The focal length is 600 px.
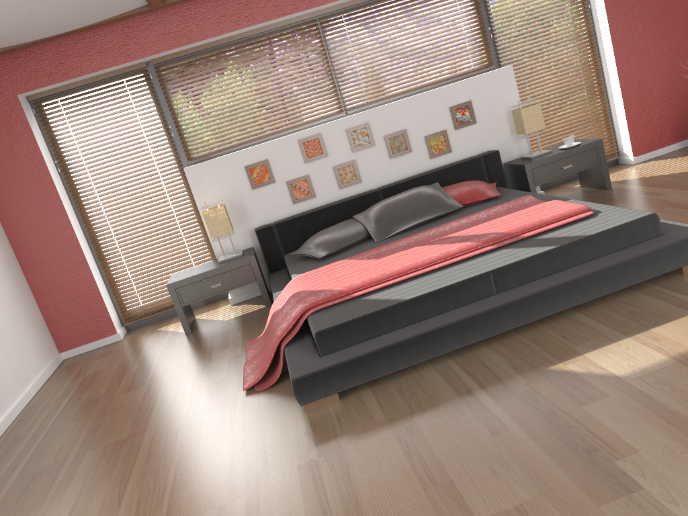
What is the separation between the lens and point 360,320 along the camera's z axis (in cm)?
286

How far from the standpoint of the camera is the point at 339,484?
7.06 ft

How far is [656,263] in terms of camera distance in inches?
114

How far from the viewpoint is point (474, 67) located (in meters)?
5.34

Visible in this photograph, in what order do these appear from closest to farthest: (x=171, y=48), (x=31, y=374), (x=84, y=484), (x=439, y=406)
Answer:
1. (x=439, y=406)
2. (x=84, y=484)
3. (x=31, y=374)
4. (x=171, y=48)

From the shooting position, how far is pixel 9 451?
3.41 meters

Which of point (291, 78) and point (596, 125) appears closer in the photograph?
point (291, 78)

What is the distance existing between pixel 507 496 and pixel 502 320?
1095mm

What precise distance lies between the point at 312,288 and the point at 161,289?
7.77 feet

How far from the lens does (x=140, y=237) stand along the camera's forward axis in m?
5.17

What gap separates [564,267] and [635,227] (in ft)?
1.37

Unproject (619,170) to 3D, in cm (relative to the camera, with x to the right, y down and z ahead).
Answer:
(255, -81, 551)

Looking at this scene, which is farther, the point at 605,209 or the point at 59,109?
the point at 59,109

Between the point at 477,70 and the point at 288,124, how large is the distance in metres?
1.78

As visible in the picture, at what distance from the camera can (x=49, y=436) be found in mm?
3446

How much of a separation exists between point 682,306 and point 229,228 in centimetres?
316

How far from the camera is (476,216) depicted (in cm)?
394

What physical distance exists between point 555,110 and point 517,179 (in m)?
1.05

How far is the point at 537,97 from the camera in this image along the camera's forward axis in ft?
18.0

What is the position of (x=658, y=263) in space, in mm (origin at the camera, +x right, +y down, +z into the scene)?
(1527, 24, 2889)

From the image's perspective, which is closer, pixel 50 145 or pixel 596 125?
pixel 50 145

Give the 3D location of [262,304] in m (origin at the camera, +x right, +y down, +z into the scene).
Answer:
(-0.66, 0.37, 4.80)

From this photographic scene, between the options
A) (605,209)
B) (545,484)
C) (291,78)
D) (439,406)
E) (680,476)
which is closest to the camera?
(680,476)
